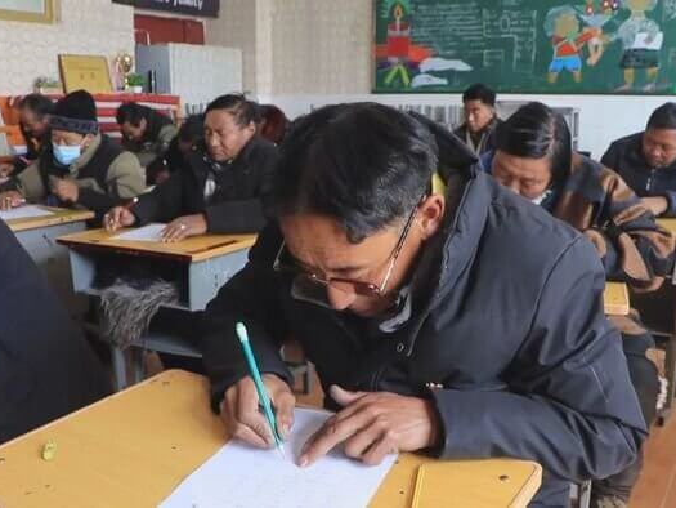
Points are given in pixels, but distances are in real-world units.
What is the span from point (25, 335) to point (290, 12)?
6.07 m

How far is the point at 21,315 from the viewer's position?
5.87 feet

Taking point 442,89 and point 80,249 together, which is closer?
point 80,249

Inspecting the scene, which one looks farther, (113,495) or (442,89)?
(442,89)

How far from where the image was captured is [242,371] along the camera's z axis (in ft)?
3.80

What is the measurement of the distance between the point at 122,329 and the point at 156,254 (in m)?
0.30

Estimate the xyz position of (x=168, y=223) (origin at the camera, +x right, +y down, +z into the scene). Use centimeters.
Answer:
(-66, -12, 299)

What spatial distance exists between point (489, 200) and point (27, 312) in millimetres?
1227

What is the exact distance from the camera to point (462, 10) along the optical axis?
637cm

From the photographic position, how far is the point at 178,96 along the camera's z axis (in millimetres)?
6809

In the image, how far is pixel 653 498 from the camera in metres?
2.35

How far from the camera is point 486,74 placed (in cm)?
639

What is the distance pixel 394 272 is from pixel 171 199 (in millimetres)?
2248

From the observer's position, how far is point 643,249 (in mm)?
2329

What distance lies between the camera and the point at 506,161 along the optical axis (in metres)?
2.15

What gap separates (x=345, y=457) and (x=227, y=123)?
2131mm

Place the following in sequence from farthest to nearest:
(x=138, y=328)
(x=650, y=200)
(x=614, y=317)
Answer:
(x=650, y=200) → (x=138, y=328) → (x=614, y=317)

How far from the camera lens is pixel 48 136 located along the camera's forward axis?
364 cm

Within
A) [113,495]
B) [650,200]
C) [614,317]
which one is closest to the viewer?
[113,495]

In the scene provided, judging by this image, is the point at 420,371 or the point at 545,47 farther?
the point at 545,47

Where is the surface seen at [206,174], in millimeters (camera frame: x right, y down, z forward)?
(-516, -311, 3029)

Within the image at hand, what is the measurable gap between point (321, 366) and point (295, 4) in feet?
21.6

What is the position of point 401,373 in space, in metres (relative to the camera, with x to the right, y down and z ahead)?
(0.09, 0.17, 1.07)
